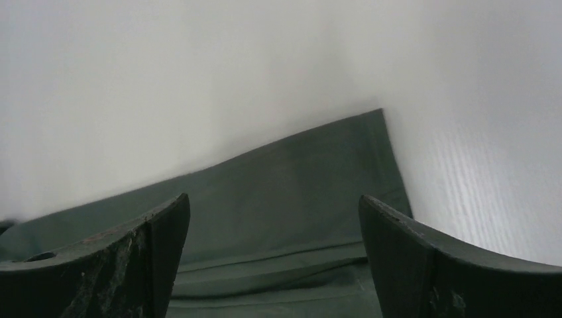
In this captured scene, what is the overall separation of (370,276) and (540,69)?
19.0 cm

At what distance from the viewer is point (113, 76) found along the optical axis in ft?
1.136

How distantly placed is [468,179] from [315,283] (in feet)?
0.481

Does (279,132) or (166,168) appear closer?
(279,132)

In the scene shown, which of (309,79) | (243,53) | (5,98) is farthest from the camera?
(5,98)

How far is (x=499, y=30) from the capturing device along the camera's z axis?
7.92 inches

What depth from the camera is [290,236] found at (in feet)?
0.847

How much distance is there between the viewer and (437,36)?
0.708ft

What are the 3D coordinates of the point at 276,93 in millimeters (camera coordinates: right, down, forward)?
(-4, -62, 265)

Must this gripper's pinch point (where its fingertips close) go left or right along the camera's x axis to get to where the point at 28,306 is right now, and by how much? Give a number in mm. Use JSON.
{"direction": "left", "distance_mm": 44}

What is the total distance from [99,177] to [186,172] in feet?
0.446

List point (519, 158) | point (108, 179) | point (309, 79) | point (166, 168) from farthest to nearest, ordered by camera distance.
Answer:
point (108, 179) > point (166, 168) > point (309, 79) > point (519, 158)

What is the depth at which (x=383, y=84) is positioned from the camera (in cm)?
23.0

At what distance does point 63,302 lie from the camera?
0.061m

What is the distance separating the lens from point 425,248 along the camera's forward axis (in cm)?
8.2

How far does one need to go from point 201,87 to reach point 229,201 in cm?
12.2

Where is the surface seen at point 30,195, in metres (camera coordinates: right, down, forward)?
(-0.363, 0.050, 0.409)

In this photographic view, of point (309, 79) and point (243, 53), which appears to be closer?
point (309, 79)

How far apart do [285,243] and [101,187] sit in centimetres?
24.9

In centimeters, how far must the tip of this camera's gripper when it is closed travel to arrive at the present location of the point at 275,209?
11.8

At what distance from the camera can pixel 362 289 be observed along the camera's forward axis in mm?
230

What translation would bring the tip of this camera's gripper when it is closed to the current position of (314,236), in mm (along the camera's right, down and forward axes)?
(33, 45, 101)

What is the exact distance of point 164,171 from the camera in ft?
1.033

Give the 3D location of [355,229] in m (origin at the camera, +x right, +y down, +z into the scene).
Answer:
(0.061, 0.057, 0.236)

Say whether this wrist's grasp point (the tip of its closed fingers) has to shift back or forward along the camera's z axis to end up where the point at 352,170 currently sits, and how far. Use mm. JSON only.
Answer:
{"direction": "forward", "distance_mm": 90}

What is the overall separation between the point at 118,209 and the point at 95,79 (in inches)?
6.61

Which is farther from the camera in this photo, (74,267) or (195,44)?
(195,44)
